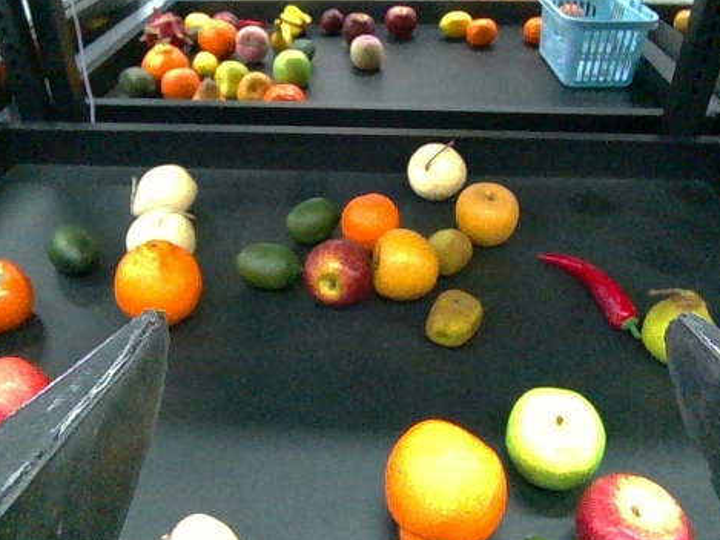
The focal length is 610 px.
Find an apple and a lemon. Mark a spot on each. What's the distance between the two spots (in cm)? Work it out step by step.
Apple: at (627, 516), depth ≈ 45.0 cm
Lemon: at (685, 301), depth ≈ 63.8 cm
Gap in the image plane ≈ 19.2 cm
Depth gap = 63.8 - 45.0 = 18.8 cm
Straight-line distance = √(gap in the image plane² + depth gap²) = √(19.2² + 18.8²) = 26.9 cm
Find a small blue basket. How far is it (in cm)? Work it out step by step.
Position in the image: (593, 48)
Opposite edges: (541, 24), (658, 20)
Size in the image = √((658 - 541)² + (24 - 20)²) = 117 px
True size ≈ 26.5 cm
Depth = focal length · true size / size in the image = 610 · 26.5 / 117 = 138.2 cm
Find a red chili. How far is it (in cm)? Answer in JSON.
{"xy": [613, 298], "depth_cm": 71.0}
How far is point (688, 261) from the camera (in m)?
0.809
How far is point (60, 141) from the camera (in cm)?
100.8
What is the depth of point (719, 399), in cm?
8.6
